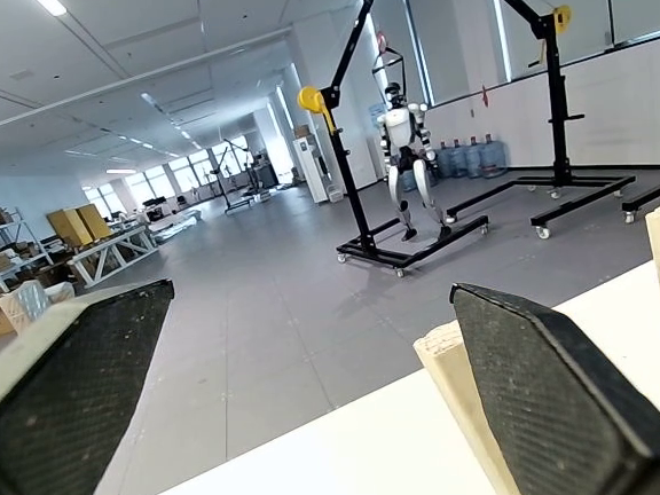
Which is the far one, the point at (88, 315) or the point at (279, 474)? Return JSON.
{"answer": "point at (279, 474)"}

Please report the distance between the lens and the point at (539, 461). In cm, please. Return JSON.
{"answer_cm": 6.1}

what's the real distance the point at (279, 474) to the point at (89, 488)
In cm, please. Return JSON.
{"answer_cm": 42.7}

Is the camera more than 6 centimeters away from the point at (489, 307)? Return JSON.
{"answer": true}

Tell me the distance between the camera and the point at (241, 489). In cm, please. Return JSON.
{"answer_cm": 41.1}

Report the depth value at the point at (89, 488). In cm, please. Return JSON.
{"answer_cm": 5.9}

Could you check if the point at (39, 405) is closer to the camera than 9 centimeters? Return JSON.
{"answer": true}

